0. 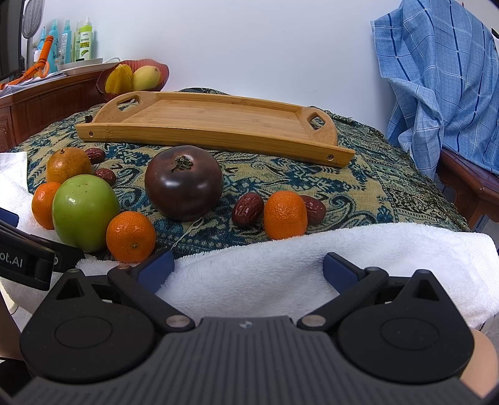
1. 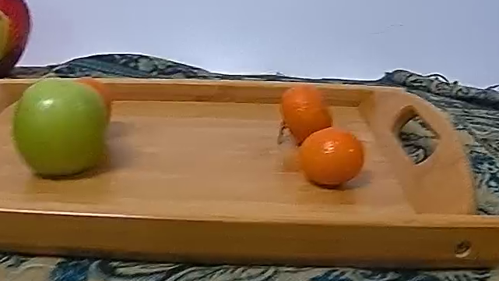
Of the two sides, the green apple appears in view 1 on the left.
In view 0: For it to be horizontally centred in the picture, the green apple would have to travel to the right.
